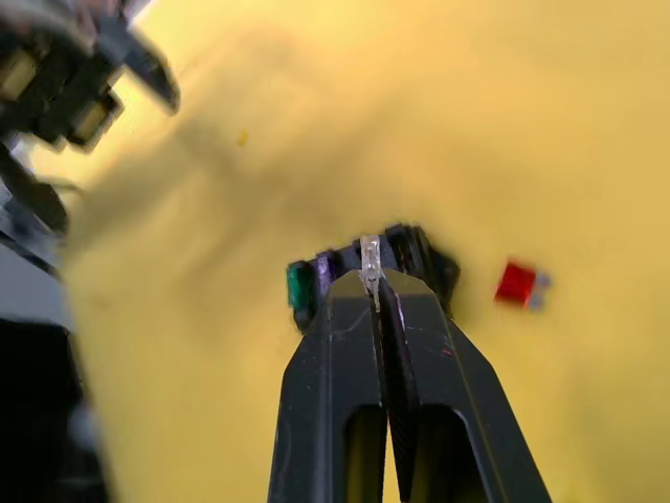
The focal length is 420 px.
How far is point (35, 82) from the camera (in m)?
0.19
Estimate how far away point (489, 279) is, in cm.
16.6
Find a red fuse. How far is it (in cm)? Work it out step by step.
Location: (521, 285)
Opposite edges: (517, 304), (529, 267)
Span in the image = sqrt((529 - 517)^2 + (304 - 267)^2) = 39 px
Physical span ≈ 1.5 cm
Depth = focal length * physical span / span in the image = 420 * 1.5 / 39 = 16.2 cm
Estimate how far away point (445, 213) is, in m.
0.19
